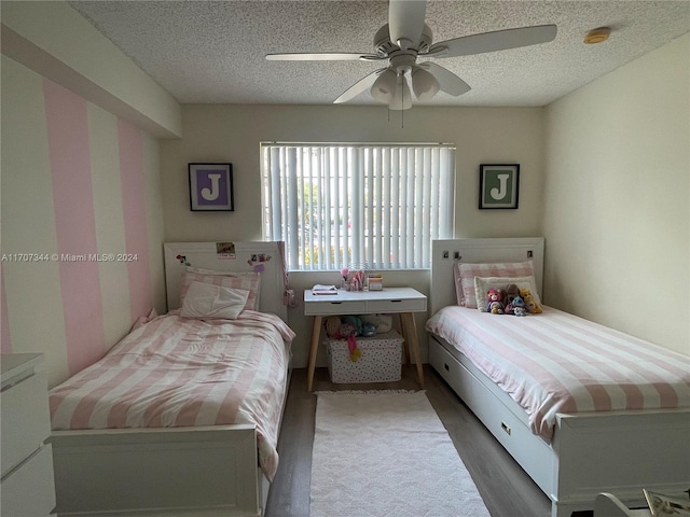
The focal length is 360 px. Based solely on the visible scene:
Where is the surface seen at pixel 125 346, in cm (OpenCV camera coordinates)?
(-133, 53, 219)

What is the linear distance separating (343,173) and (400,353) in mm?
1646

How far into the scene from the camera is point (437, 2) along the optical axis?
164cm

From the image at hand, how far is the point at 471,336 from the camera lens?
8.11 feet

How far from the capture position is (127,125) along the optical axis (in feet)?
8.34

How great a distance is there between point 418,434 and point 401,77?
2035 mm

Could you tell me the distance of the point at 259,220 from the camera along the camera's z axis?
320 centimetres

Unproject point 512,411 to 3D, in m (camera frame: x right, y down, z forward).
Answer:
(0.89, 0.82, 1.93)

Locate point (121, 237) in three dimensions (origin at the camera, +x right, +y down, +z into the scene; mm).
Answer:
(-1498, -141, 2422)

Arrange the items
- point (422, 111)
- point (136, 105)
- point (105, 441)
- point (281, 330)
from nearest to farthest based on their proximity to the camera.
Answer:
point (105, 441), point (136, 105), point (281, 330), point (422, 111)

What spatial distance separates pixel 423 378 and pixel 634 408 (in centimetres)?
163

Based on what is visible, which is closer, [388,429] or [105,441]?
[105,441]

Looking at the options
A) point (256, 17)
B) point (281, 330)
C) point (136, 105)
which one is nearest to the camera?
point (256, 17)

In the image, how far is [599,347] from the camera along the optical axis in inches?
80.3

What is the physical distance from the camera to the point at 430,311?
11.0 ft

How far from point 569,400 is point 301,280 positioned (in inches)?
87.6

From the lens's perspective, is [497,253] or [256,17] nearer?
[256,17]

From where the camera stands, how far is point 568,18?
1797 mm

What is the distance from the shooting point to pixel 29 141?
1.63 metres

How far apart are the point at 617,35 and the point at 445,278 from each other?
2000 mm

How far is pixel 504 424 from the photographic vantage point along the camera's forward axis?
204 centimetres

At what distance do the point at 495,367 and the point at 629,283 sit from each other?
1.19 metres
